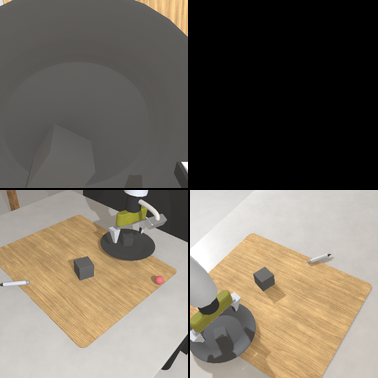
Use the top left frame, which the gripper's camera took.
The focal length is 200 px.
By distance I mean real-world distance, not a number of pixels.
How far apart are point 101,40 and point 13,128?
0.090m

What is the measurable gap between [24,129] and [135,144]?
87mm

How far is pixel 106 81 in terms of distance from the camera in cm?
13.9

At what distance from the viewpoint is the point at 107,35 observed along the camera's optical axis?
0.120 m

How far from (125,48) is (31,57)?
0.058m

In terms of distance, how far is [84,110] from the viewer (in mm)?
147

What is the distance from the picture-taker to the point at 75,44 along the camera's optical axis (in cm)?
12.3

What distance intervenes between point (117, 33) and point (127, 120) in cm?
6.7

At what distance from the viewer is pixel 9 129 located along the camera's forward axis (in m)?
0.147

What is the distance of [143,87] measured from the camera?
142 millimetres

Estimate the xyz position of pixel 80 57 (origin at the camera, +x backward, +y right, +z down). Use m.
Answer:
(-0.130, -0.009, -0.024)

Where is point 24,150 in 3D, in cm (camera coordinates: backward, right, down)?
(-15.6, -5.4, 4.4)

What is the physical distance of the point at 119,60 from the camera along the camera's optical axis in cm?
13.1

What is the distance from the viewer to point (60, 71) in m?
0.133

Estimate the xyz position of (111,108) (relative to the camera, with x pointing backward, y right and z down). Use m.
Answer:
(-0.148, 0.013, 0.010)

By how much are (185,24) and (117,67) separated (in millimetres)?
52

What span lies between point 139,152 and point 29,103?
96 millimetres

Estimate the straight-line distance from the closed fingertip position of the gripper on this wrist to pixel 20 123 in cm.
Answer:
5.9

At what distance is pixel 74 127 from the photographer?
0.152m
